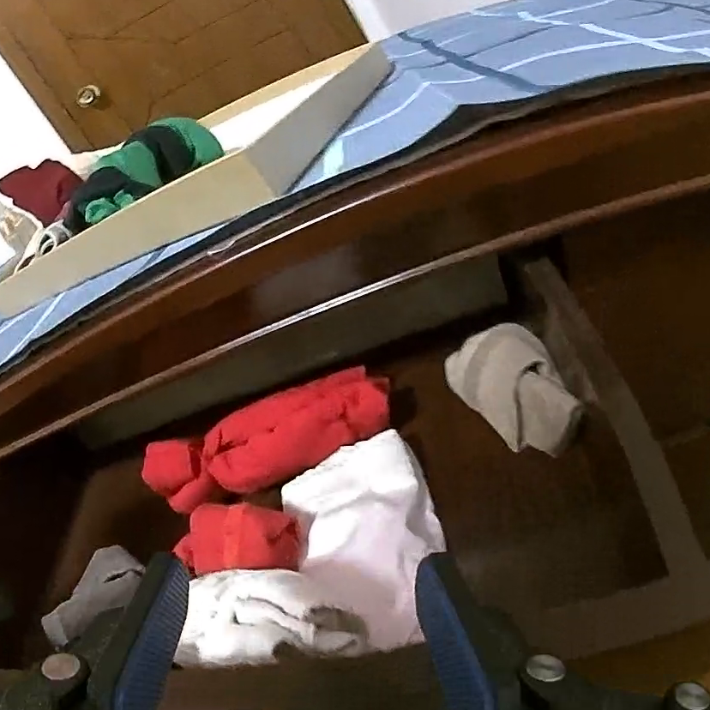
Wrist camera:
**Guess how far the drawer @ <709, 330> is from the lens.**
around 270 millimetres

**Guess how far the red garment @ <280, 435> is from the lens.**
around 287 millimetres

**Measure the red garment @ <280, 435> for me, longest side.**
around 148 millimetres

**The red garment @ <280, 435>: how wide?**
around 48 millimetres

